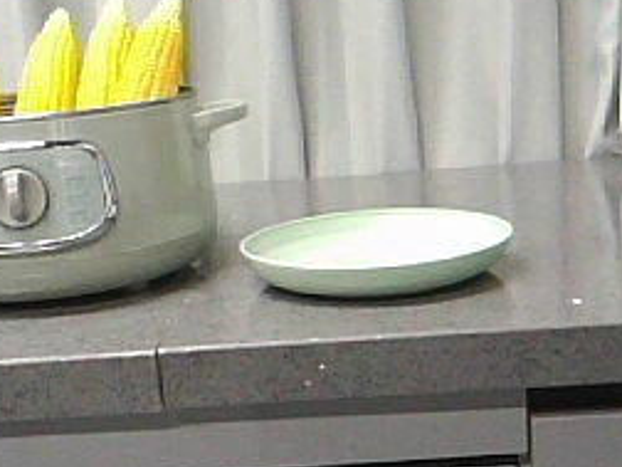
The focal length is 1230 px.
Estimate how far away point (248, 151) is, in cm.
135.9
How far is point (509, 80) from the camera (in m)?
1.321
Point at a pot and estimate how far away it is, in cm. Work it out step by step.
Position in the image: (67, 203)
Endpoints: (39, 115), (49, 298)
Apparent span = sqrt((49 - 39)^2 + (298 - 115)^2) = 183 px
Real span: about 12.3 cm
Depth = focal length * real span / apparent span = 1230 * 12.3 / 183 = 82.7 cm
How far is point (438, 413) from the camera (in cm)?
76.3
